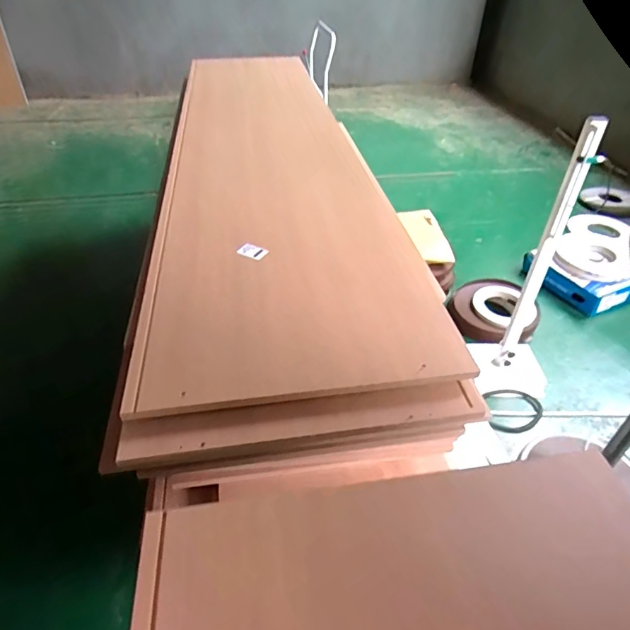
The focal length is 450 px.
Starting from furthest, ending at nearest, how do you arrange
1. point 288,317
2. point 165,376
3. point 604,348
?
point 604,348
point 288,317
point 165,376

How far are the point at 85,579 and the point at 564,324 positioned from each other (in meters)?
2.262

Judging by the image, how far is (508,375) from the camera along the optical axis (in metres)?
1.915

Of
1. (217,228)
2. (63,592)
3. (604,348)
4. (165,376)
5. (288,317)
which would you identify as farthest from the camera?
(604,348)

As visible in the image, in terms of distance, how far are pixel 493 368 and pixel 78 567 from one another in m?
1.662

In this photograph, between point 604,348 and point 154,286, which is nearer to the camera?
point 154,286

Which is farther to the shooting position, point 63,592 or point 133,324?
point 63,592

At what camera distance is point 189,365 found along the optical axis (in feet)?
2.514

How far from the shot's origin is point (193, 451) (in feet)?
2.168

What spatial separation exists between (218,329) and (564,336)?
195.3cm

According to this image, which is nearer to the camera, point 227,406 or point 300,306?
point 227,406

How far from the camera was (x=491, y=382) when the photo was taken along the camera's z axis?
1.931 meters

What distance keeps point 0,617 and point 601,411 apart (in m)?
2.170

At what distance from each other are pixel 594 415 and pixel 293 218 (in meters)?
1.494

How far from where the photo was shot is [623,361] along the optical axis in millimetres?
2082

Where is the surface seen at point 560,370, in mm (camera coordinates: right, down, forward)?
(1092, 249, 2028)

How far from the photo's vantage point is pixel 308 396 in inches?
28.12

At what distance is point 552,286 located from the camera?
2.408 metres

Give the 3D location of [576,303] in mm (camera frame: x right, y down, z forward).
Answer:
(1366, -59, 2379)

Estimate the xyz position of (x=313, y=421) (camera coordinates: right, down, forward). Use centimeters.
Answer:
(-0.3, 16.3, 69.7)

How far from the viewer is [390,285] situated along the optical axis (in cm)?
100.6

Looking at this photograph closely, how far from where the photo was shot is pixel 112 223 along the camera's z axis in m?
2.411

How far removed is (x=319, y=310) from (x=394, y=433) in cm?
27.9
